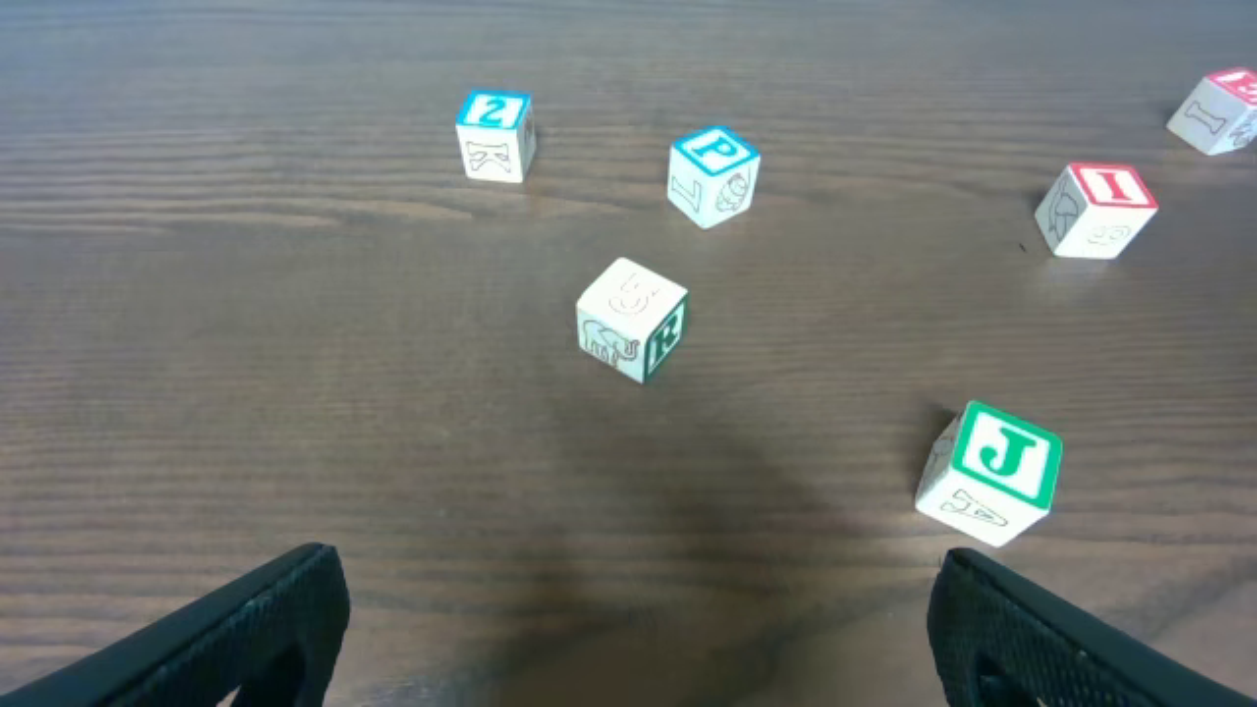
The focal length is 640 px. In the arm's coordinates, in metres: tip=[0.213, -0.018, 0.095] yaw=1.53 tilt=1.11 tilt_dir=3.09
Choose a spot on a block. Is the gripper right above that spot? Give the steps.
Block: at (988, 480)
Where the gripper would land: (618, 702)
Gap right in the image: about 0.111 m
Gap up in the image: about 0.057 m
Image right, in the arm's axes = (cos(yaw), sin(yaw)) = (cos(1.53), sin(1.53)) = (0.041, 0.999)
Image up, in the arm's axes = (-sin(yaw), cos(yaw)) = (-0.999, 0.041)
Move = gap right * image right + gap up * image up = 0.111 * (0.041, 0.999) + 0.057 * (-0.999, 0.041) = (-0.052, 0.113) m
Goal = tip + move = (0.213, -0.018) + (-0.052, 0.113) = (0.161, 0.095) m
Distance to move = sqrt((-0.052)^2 + 0.113^2) = 0.124 m
Lined up (within 0.02 m)? 0.124 >= 0.02, so no
